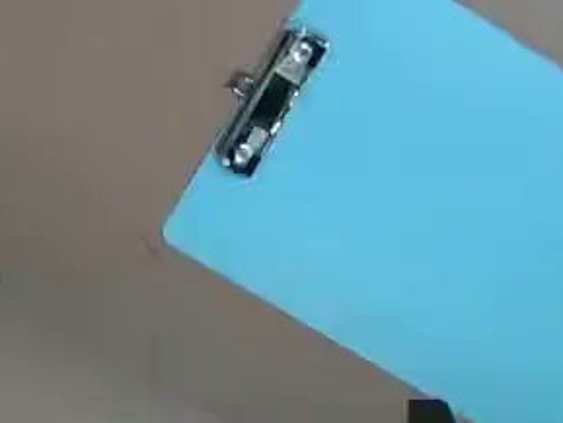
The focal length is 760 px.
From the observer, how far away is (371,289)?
0.48 metres

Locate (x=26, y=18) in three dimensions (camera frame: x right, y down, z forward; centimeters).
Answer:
(-15.4, -11.6, 44.0)

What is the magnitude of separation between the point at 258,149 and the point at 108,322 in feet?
0.48

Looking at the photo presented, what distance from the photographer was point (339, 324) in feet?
1.59

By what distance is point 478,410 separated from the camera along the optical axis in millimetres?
500

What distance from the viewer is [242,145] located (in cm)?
46.0

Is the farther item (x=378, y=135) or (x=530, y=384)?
(x=530, y=384)

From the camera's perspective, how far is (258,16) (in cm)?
44.7

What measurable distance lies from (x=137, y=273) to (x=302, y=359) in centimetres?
11.8

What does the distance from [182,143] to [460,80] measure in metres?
0.17

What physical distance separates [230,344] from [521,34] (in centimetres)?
26.1

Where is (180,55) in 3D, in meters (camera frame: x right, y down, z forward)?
(-0.062, -0.095, 0.451)

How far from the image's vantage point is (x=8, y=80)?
44.7 cm

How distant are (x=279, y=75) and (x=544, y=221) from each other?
0.19 metres

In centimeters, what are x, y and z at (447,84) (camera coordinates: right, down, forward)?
(10.0, -7.8, 45.9)

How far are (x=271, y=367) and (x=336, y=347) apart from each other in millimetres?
43

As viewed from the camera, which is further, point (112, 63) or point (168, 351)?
point (168, 351)

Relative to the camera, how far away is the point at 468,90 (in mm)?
459

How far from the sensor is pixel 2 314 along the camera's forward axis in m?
0.48

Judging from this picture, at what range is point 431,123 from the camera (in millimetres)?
463

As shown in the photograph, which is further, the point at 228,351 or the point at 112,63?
the point at 228,351
